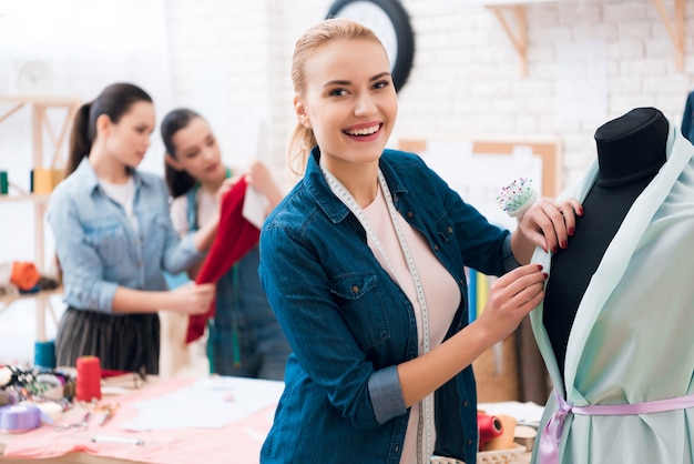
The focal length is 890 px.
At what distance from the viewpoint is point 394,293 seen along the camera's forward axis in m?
1.59

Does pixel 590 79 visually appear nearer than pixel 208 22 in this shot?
Yes

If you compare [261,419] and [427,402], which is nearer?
[427,402]

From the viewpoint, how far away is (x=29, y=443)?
2.32m

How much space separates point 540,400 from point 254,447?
1.13 m

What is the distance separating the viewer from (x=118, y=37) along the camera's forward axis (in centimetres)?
493

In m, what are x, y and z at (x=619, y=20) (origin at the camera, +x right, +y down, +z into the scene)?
(1.30, -1.01, 4.23)

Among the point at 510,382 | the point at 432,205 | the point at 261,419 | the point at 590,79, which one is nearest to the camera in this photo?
the point at 432,205

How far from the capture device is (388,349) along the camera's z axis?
1.60 meters

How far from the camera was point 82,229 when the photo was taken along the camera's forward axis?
3.09 m

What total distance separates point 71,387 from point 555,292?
5.50 ft

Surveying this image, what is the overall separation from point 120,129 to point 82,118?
0.23 meters

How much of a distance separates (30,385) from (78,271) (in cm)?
54

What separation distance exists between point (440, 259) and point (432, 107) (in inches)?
126

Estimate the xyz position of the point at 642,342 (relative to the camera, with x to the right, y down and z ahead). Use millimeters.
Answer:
(476, 178, 1431)

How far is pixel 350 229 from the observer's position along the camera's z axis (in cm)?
163

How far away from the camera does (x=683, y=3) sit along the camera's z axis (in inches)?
158

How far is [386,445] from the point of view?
1.63 meters

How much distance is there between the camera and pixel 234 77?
17.2 ft

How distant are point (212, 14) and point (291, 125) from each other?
2.60 ft

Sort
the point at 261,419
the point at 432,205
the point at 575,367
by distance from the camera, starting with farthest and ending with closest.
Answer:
the point at 261,419 > the point at 432,205 > the point at 575,367

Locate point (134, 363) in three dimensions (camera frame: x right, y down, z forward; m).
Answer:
(-0.77, 0.47, 3.21)

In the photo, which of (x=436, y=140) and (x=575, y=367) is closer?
(x=575, y=367)
